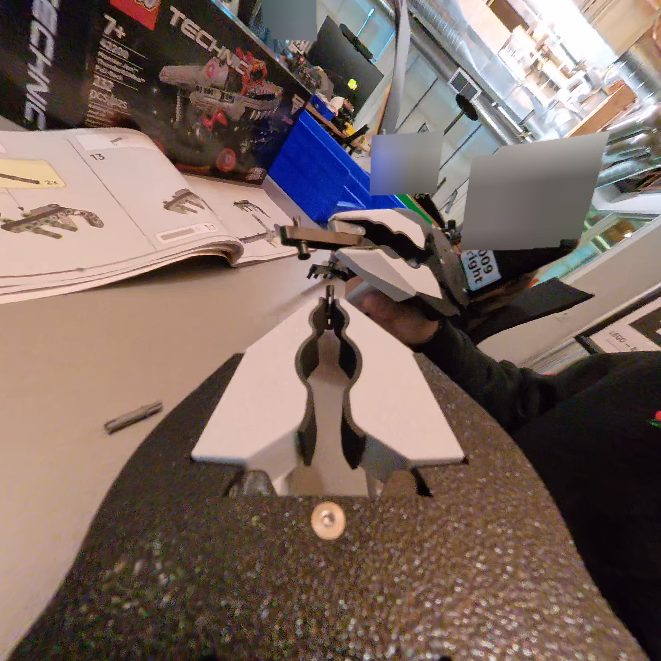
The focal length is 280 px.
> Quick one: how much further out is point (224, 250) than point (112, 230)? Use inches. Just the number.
1.9
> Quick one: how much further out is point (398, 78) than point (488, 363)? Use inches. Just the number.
27.5
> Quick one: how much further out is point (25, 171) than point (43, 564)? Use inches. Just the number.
3.3
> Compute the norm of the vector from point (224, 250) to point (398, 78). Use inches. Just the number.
48.8
